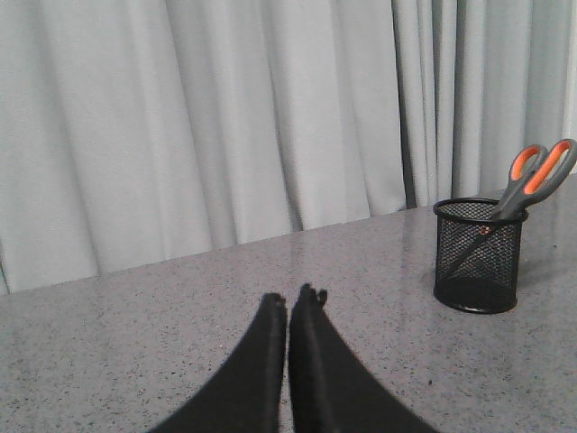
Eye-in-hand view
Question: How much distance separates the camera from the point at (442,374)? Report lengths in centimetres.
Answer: Roughly 36.6 centimetres.

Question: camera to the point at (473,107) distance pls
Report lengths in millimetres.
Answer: Roughly 840 millimetres.

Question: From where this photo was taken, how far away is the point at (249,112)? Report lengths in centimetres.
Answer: Roughly 64.7 centimetres.

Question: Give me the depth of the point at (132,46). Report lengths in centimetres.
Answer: Roughly 56.7 centimetres.

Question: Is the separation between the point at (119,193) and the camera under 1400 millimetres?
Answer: Yes.

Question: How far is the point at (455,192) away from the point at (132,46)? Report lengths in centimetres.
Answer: Roughly 65.5 centimetres.

